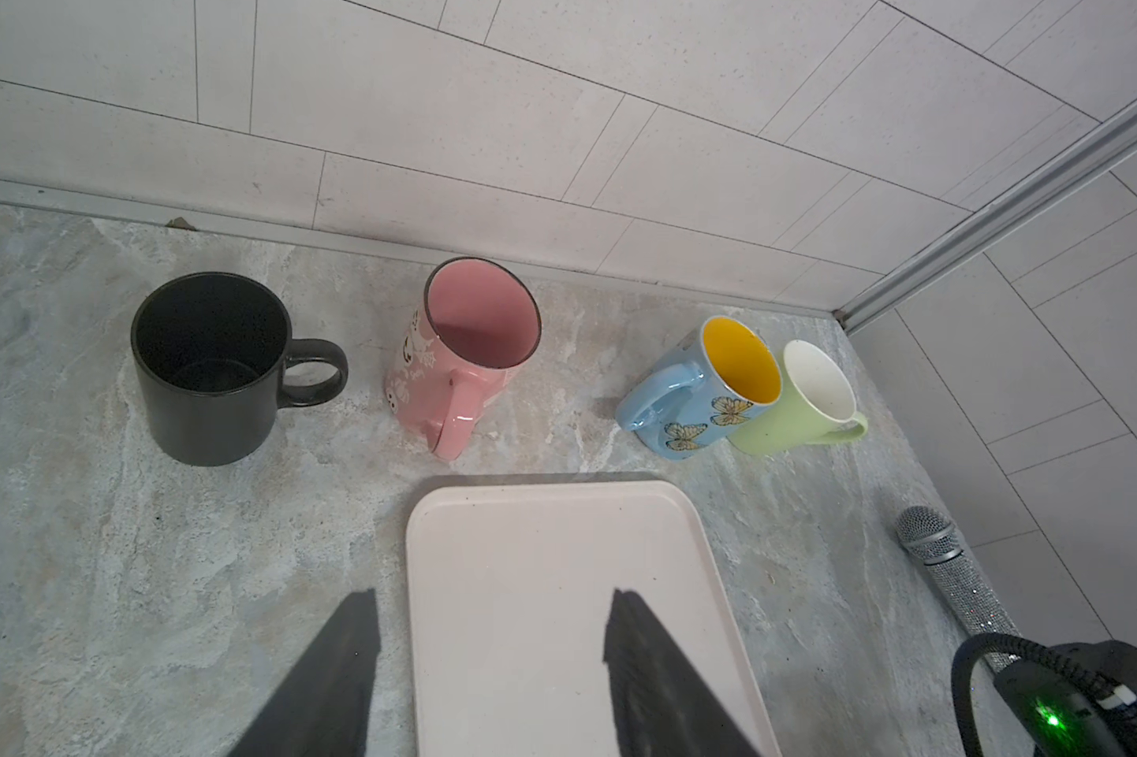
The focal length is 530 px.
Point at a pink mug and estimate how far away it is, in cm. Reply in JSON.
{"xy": [473, 335], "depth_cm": 41.9}
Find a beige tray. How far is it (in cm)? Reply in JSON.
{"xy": [520, 554], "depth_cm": 39.2}
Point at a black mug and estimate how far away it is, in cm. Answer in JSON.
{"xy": [215, 348], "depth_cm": 36.5}
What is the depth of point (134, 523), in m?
0.31
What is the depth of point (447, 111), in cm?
45.0
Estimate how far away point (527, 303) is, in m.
0.39
